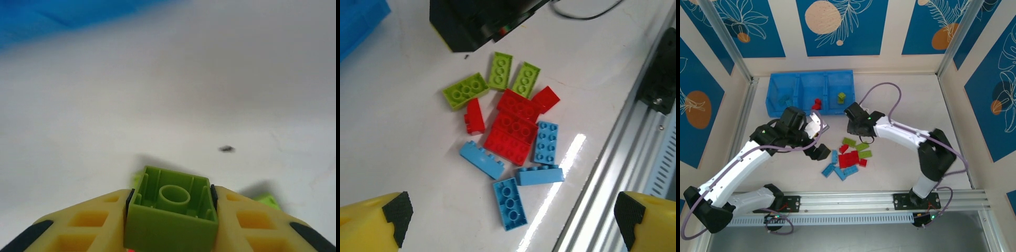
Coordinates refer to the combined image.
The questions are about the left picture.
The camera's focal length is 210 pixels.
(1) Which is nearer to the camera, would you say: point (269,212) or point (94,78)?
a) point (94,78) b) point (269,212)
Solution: b
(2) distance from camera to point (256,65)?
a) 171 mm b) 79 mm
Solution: a
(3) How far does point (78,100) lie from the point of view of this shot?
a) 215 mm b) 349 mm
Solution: a
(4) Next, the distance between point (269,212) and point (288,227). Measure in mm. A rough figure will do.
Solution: 9 mm
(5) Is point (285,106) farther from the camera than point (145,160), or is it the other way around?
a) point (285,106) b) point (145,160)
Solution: b
